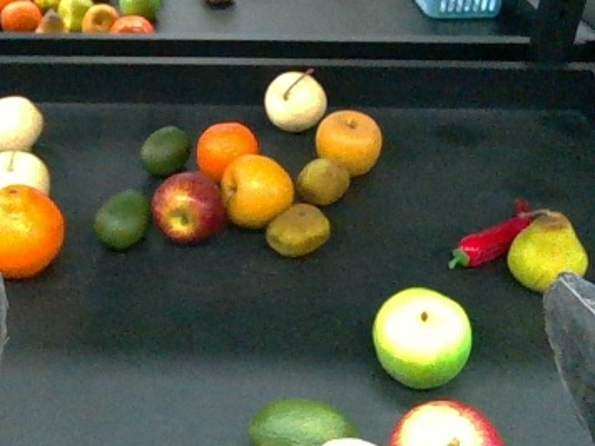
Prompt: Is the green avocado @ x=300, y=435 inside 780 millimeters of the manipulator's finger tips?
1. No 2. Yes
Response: 2

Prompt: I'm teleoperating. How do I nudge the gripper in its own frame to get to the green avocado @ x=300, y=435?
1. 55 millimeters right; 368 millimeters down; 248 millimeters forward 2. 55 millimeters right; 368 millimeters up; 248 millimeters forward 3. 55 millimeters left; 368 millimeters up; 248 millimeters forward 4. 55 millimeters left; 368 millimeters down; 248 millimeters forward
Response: 1

